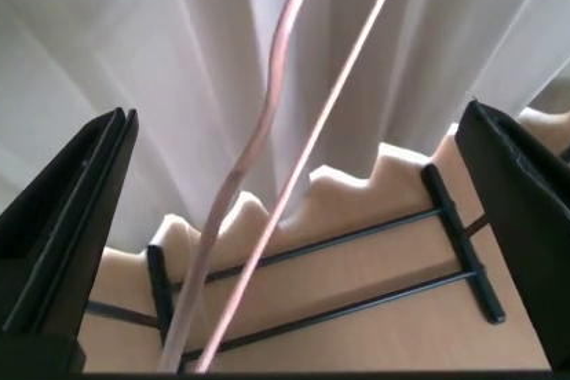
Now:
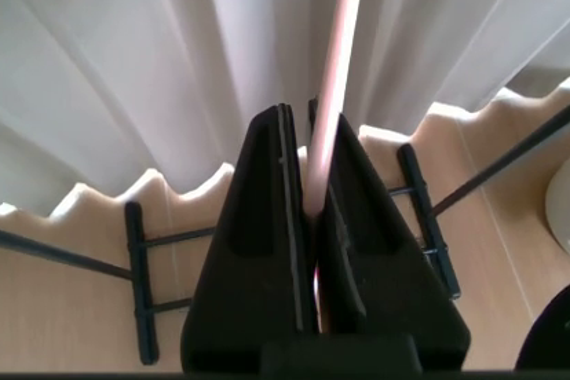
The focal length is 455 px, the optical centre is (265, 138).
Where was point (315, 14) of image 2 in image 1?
[338, 37]
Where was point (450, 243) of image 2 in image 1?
[488, 264]
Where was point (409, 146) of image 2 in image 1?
[433, 166]
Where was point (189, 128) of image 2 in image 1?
[211, 164]
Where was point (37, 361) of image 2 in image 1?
out of view
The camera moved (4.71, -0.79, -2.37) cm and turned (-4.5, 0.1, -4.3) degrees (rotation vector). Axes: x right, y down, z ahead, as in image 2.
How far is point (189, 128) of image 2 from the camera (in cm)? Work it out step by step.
Match in image 1: (211, 164)
Lens distortion: small
Without the rotation = (211, 164) rotated by (4.5, -0.1, 4.3) degrees = (210, 124)
Disparity in x = 210 - 189 = 21 px
Pixels from centre = 210 - 265 = -55 px
Depth = (focal length × move right - pixels from centre × move ahead) / disparity = (455 × 4.71 - (-55) × (-2.37)) / 21 = (2143.05 - 130.35) / 21 = 2012.7 / 21 = 95.8 cm
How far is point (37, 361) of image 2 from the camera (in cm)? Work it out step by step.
Match in image 1: out of view, so can't triangulate
Depth by eye ≈ 110.0 cm
